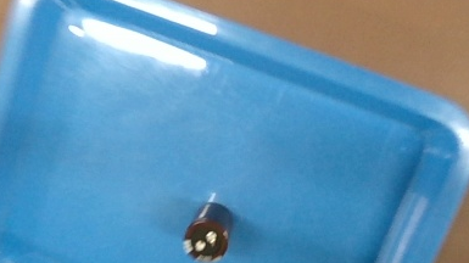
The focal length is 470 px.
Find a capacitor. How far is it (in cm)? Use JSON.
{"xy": [206, 236], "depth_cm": 30.7}
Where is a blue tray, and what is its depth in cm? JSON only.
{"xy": [139, 107], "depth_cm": 35.0}
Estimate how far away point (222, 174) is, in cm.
35.1
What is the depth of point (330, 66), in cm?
30.1
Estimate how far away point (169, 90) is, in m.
0.346
